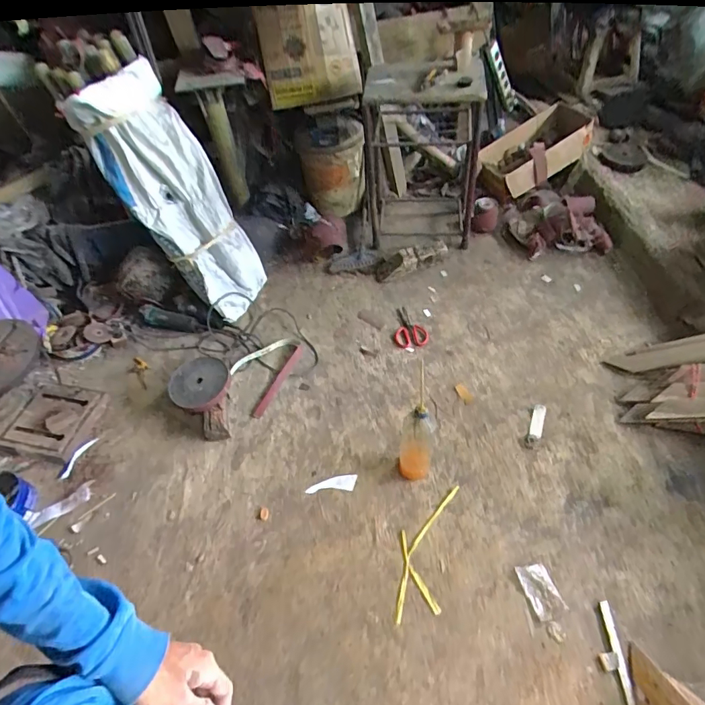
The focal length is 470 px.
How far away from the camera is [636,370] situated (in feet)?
5.29

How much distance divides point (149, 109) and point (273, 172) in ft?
1.91

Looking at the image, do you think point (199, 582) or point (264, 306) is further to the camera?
point (264, 306)

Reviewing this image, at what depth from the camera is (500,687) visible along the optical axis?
3.564 feet

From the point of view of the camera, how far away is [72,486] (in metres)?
1.48

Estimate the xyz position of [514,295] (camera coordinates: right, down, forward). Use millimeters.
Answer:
(642, -227, 1863)

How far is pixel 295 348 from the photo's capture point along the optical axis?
67.33 inches

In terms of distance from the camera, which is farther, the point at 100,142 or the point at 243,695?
the point at 100,142

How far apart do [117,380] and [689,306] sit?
2.24 metres

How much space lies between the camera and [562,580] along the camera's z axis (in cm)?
119.6

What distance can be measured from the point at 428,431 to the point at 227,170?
132.6 cm

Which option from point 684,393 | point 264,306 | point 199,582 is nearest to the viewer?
point 199,582

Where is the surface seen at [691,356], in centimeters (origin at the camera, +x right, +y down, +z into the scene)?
(115.0, 1.3, 159.4)

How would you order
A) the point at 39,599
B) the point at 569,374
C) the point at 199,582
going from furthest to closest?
the point at 569,374 > the point at 199,582 > the point at 39,599

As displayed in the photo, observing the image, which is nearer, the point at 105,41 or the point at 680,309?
the point at 105,41

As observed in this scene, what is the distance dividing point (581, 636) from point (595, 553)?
0.21 m

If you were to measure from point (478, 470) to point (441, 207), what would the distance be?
4.465 feet

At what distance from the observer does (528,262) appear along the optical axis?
2099 millimetres

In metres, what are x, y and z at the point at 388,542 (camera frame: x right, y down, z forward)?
(0.098, 0.519, 1.286)

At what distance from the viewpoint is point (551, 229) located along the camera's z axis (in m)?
2.10

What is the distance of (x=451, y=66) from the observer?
1.96 meters

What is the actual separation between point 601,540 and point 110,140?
6.378ft

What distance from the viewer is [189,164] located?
1.71m
